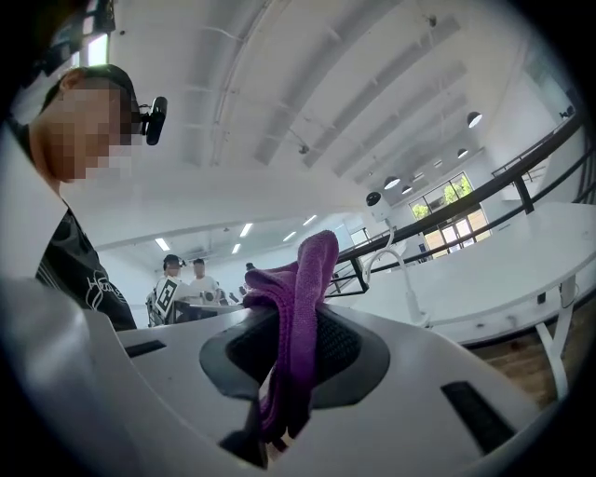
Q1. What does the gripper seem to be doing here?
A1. It seems to be handling a piece of fabric, holding it up in front of the camera.

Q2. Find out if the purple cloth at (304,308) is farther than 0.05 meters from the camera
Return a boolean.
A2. true

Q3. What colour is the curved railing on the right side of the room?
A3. The railing is black.

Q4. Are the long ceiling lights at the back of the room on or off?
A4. The long ceiling lights at the back are on.

